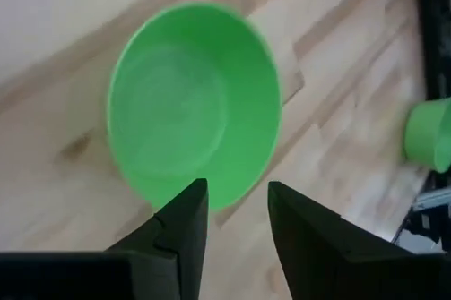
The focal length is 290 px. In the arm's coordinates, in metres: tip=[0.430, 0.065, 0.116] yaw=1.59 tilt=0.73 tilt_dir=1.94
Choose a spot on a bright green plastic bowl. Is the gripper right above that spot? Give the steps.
Bright green plastic bowl: pixel (195, 104)
Going straight down, the gripper lands at: (125, 155)
Gap right in the picture ≈ 0.056 m
Gap up in the picture ≈ 0.033 m
Picture right, in the arm's axes = (cos(yaw), sin(yaw)) = (cos(1.59), sin(1.59)) = (-0.019, 1.000)
Picture up, in the arm's axes = (-sin(yaw), cos(yaw)) = (-1.000, -0.019)
Move = gap right * picture right + gap up * picture up = 0.056 * (-0.019, 1.000) + 0.033 * (-1.000, -0.019) = (-0.034, 0.055) m
Target = tip + move = (0.430, 0.065) + (-0.034, 0.055) = (0.396, 0.120) m
Distance to move = sqrt((-0.034)^2 + 0.055^2) = 0.065 m
Lined up (within 0.02 m)? 0.065 >= 0.02, so no
